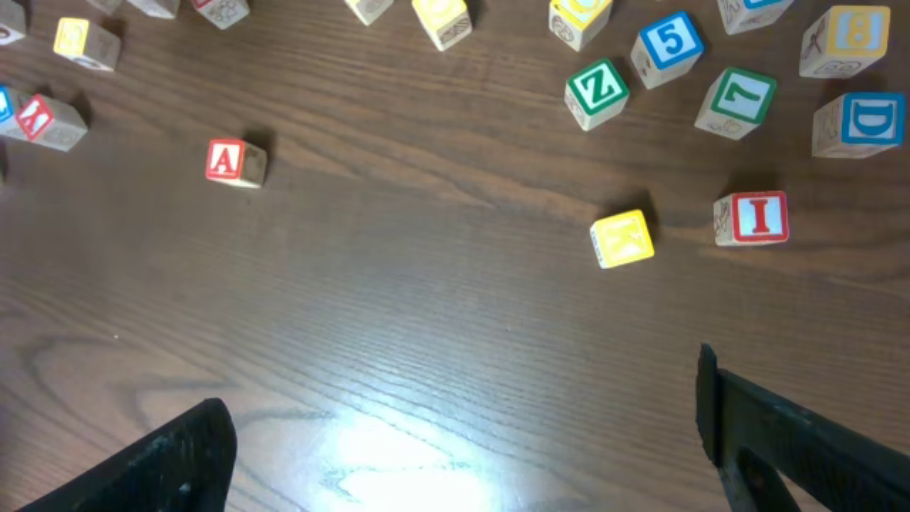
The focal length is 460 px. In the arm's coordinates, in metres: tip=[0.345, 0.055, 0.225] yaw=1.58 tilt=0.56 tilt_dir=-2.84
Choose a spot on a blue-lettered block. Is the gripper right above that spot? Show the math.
Blue-lettered block: at (860, 121)
Going straight down, the gripper lands at: (511, 338)
Gap right in the picture ≈ 0.205 m
Gap up in the picture ≈ 0.129 m
Picture right, in the arm's axes = (cos(yaw), sin(yaw)) = (cos(1.58), sin(1.58)) = (-0.009, 1.000)
Picture up, in the arm's axes = (-sin(yaw), cos(yaw)) = (-1.000, -0.009)
Move = gap right × picture right + gap up × picture up = 0.205 × (-0.009, 1.000) + 0.129 × (-1.000, -0.009) = (-0.131, 0.204) m
New position = tip + move = (0.345, 0.055) + (-0.131, 0.204) = (0.214, 0.259) m
Length of the move = √((-0.131)² + 0.204²) = 0.242 m
Lined up (within 0.02 m)? 0.242 ≥ 0.02, so no
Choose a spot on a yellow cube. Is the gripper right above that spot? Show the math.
Yellow cube: at (620, 236)
Going straight down, the gripper lands at: (511, 338)
Gap right in the picture ≈ 0.071 m
Gap up in the picture ≈ 0.066 m
Picture right, in the arm's axes = (cos(yaw), sin(yaw)) = (cos(1.58), sin(1.58)) = (-0.009, 1.000)
Picture up, in the arm's axes = (-sin(yaw), cos(yaw)) = (-1.000, -0.009)
Move = gap right × picture right + gap up × picture up = 0.071 × (-0.009, 1.000) + 0.066 × (-1.000, -0.009) = (-0.067, 0.070) m
New position = tip + move = (0.345, 0.055) + (-0.067, 0.070) = (0.278, 0.125) m
Length of the move = √((-0.067)² + 0.070²) = 0.097 m
Lined up (within 0.02 m)? 0.097 ≥ 0.02, so no
